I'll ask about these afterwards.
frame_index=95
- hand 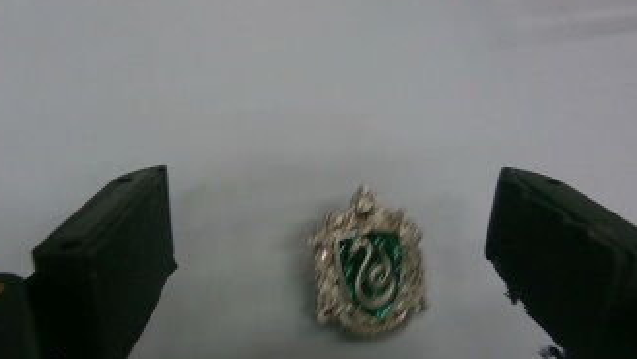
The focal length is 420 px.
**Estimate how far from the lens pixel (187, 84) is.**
15.5 cm.

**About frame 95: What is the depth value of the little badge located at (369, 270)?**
11.7 cm.

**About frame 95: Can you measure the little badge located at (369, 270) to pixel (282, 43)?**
10.1 cm.

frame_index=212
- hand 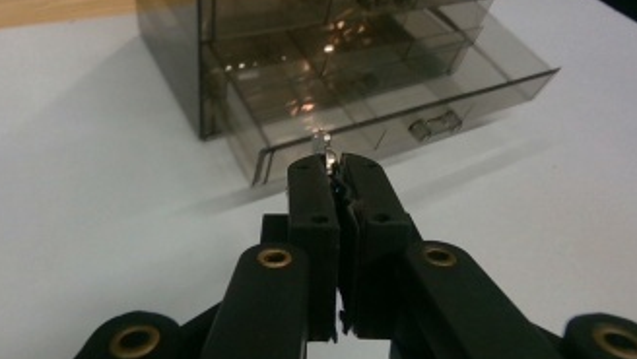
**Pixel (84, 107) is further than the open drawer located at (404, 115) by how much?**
3.6 cm.

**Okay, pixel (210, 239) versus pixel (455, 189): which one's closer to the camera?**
Pixel (210, 239).

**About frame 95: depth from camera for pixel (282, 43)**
17.1 cm.

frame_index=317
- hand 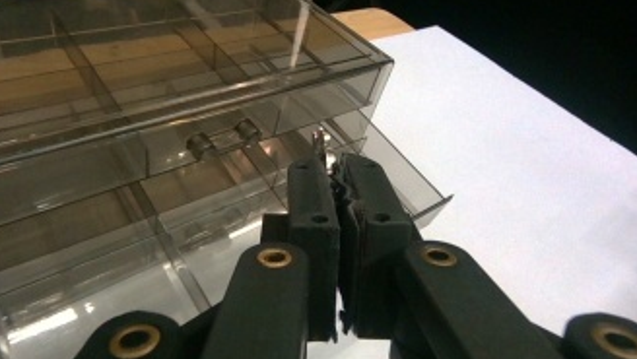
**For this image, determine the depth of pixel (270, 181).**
24.3 cm.

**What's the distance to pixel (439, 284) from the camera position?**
6.8 cm.

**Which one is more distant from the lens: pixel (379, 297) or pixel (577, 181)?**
Pixel (577, 181).

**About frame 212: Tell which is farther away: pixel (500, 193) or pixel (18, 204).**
Pixel (500, 193).

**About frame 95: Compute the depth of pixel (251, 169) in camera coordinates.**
14.1 cm.

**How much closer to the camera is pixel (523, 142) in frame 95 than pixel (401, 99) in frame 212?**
16.6 cm.

